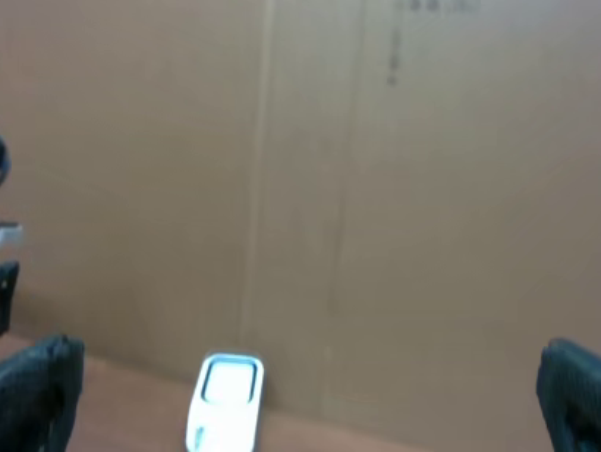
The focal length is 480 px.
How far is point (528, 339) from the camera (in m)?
0.62
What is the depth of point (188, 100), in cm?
75.9
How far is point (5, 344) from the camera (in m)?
0.86
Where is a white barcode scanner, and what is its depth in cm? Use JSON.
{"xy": [226, 394], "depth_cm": 64.8}
